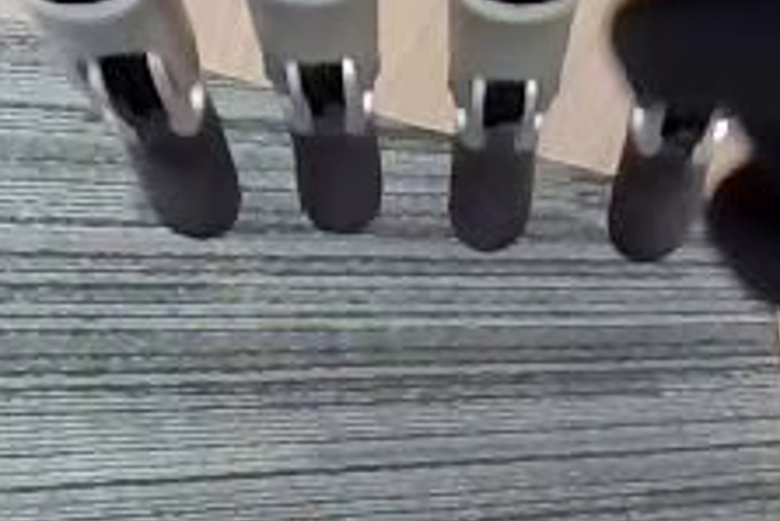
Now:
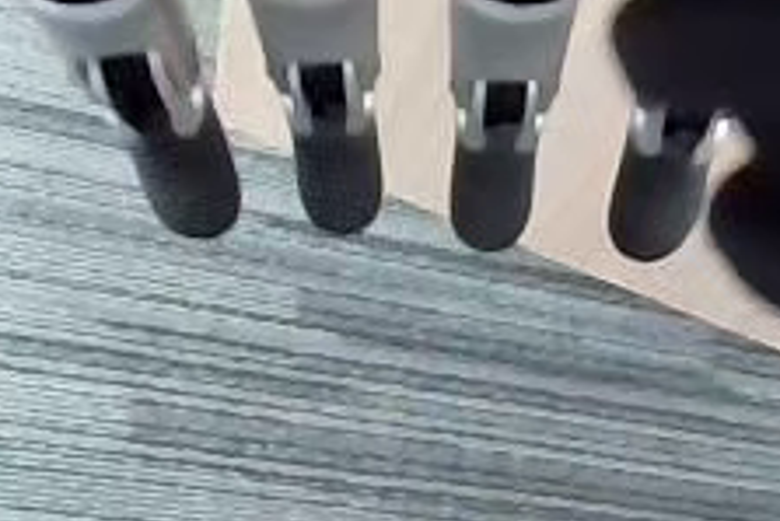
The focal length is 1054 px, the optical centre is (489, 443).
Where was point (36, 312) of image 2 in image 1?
out of view
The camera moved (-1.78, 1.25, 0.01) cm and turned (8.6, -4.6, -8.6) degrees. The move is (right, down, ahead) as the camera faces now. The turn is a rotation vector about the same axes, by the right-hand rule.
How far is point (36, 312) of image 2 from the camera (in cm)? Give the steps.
Same point in image 1: out of view, so can't triangulate
Depth ~ 49.8 cm
